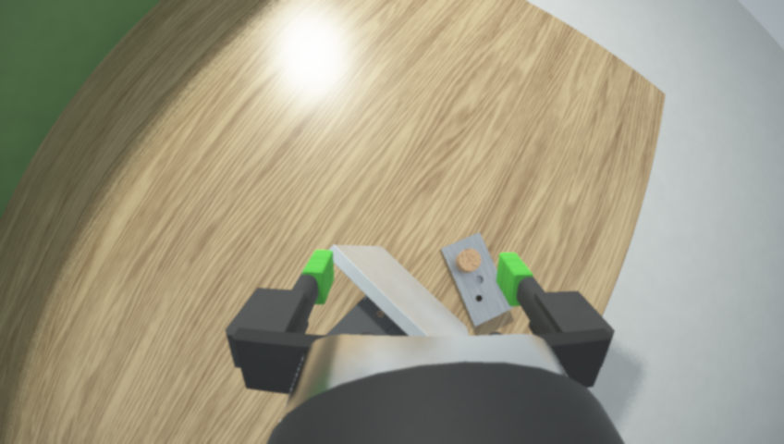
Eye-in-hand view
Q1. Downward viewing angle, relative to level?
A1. 75°

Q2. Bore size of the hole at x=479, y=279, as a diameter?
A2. 1 cm

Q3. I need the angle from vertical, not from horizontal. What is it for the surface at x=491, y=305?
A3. 90°

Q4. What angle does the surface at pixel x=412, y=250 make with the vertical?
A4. 90°

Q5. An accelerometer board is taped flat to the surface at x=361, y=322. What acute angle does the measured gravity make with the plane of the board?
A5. 90°

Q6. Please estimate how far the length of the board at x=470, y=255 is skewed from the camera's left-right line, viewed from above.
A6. 68°

